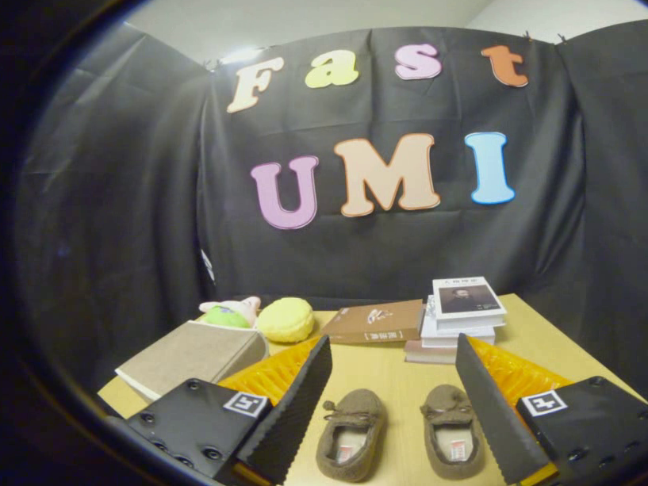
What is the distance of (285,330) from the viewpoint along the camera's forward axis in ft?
2.13

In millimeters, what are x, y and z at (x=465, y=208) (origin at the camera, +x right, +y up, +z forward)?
(506, 148, 830)

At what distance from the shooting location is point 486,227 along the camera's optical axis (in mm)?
808

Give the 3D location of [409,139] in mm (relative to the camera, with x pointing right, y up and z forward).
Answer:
(291, 441, 844)

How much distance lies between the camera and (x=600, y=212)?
1.820ft

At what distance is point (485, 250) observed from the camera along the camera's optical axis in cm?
81.4

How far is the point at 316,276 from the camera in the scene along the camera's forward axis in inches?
41.77

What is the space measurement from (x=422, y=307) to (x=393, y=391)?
29.5 cm

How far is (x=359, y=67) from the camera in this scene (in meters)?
0.84

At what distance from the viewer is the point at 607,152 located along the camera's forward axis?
1.476ft

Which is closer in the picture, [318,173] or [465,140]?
[465,140]

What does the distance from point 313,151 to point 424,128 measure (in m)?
0.43

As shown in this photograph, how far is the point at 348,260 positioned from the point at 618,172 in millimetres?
1145

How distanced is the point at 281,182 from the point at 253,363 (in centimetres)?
81.3

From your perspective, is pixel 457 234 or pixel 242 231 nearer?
pixel 457 234

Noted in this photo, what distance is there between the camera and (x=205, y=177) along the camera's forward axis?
3.534 feet

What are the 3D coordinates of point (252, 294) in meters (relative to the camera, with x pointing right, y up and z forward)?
(-0.345, -0.268, 1.170)

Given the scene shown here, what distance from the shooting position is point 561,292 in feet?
2.37

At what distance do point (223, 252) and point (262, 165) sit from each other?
477 mm

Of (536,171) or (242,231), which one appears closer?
(536,171)

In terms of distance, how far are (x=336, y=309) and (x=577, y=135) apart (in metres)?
1.33
